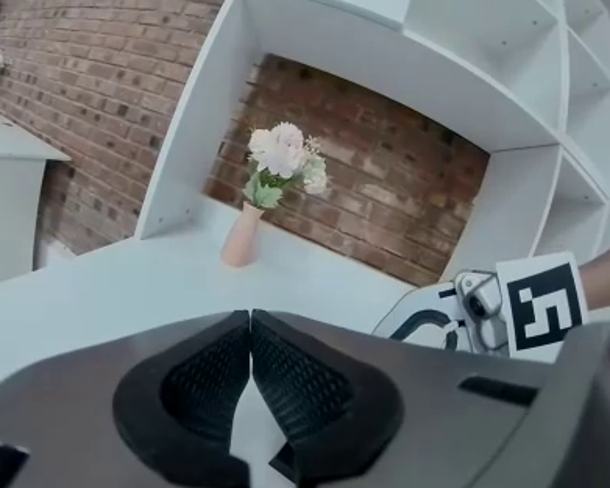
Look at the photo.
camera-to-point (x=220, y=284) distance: 15.4 inches
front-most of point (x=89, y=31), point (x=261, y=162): point (x=261, y=162)
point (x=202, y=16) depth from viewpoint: 18.7 inches
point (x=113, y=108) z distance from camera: 21.0 inches
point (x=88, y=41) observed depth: 17.1 inches
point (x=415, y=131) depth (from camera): 24.6 inches
